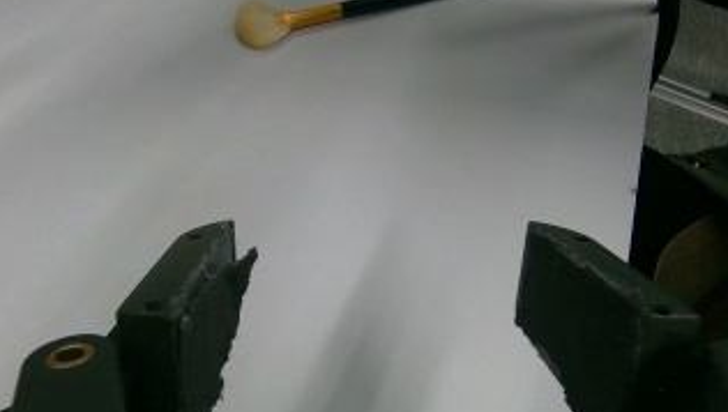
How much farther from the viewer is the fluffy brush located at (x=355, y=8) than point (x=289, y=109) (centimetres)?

4.0 cm

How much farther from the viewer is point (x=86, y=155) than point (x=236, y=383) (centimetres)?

4.0 cm

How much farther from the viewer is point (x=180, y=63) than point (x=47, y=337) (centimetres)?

7.8 cm

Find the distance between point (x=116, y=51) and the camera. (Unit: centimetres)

22.7 cm

